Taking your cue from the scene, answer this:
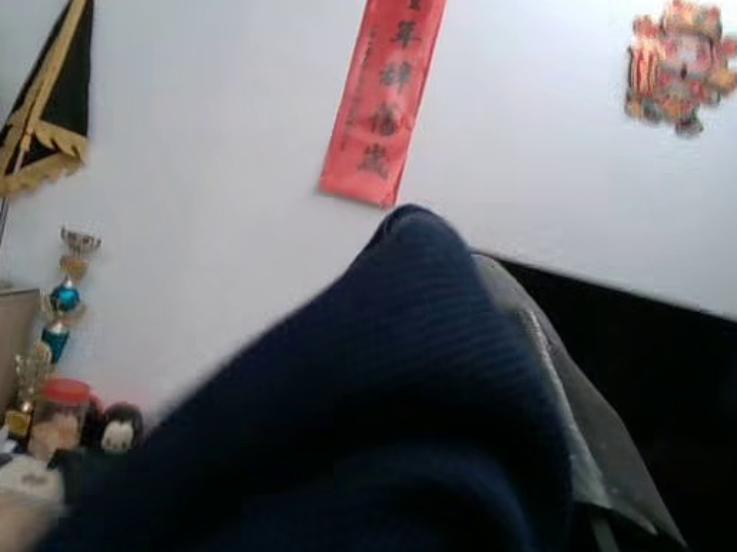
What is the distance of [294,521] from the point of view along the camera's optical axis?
6.7 cm

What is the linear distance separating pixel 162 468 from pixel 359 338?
0.032 meters

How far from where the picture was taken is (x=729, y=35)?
1.415 m

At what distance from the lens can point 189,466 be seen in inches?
2.83

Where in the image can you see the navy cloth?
[348,475]

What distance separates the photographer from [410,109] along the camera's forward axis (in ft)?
4.577

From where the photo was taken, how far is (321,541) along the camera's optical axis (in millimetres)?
64

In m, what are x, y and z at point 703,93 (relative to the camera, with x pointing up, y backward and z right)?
(0.439, -1.431, 0.803)

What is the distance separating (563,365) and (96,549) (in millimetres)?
67

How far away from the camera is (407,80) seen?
4.552 feet

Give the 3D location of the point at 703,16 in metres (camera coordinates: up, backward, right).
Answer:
(0.613, -1.408, 0.789)

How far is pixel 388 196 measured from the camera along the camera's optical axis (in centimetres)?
140.9

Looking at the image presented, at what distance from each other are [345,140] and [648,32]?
761mm

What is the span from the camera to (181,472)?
7.2 centimetres
